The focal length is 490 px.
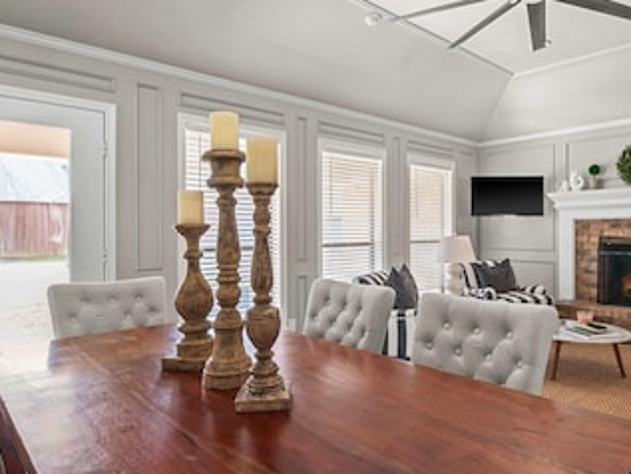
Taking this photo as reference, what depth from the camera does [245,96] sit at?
173 inches

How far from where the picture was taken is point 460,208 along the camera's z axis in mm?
6369

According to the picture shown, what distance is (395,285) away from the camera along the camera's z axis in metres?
4.18

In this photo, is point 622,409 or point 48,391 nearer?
point 48,391

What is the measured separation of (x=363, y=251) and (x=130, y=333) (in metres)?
3.39

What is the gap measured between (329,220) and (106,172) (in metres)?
2.15

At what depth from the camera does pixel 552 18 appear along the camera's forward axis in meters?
3.97

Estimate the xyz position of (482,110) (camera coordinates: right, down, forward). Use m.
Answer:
(2.02, -1.49, 5.77)

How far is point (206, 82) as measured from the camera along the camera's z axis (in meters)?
4.14

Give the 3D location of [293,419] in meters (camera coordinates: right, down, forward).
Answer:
(-0.04, 0.42, 1.12)

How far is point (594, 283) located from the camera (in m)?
5.44

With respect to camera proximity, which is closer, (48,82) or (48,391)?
(48,391)

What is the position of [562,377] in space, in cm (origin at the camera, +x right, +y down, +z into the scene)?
(200, 113, 370)

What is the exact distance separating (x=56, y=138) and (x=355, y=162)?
2.79 meters

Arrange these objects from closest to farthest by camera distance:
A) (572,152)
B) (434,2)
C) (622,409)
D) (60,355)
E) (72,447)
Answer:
(72,447) < (60,355) < (622,409) < (434,2) < (572,152)

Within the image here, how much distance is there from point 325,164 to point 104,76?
2.09 metres

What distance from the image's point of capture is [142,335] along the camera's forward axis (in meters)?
2.17

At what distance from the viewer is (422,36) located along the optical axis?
4.27 metres

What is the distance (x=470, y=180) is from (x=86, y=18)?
15.3ft

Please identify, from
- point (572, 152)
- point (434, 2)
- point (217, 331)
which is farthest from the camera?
point (572, 152)

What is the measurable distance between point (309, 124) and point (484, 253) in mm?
3247

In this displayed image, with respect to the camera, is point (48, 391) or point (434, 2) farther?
point (434, 2)

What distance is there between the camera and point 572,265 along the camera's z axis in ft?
18.4
